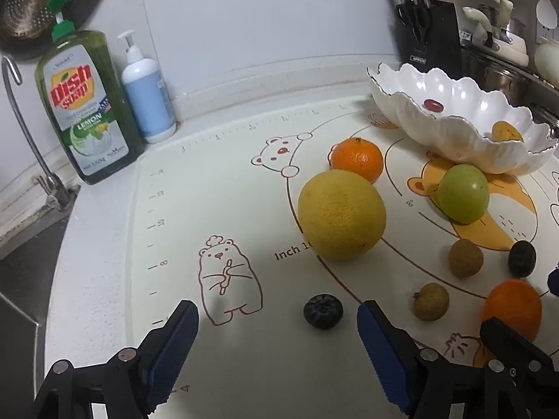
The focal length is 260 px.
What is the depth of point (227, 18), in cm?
30.4
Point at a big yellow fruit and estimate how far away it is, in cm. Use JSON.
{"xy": [341, 213], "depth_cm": 13.4}
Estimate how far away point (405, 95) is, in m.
0.193
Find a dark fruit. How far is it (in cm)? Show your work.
Pixel: (322, 311)
Opposite edges: (310, 298), (336, 323)
Apparent size = √((336 − 310)² + (323 − 298)²) = 36 px
Actual size ≈ 2.0 cm
Distance = focal length × actual size ÷ apparent size = 260 × 2.0 ÷ 36 = 14.4 cm
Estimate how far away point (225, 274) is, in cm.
17.4
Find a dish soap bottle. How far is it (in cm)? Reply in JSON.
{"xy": [89, 112], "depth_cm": 23.2}
